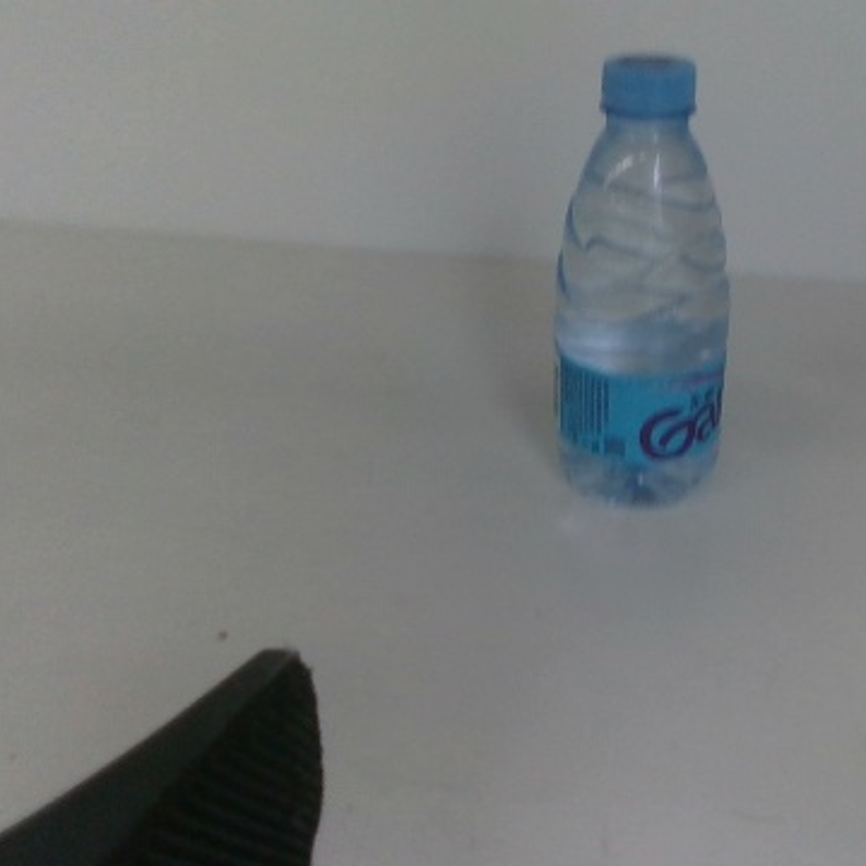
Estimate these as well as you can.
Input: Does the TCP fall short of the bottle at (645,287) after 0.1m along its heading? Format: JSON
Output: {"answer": true}
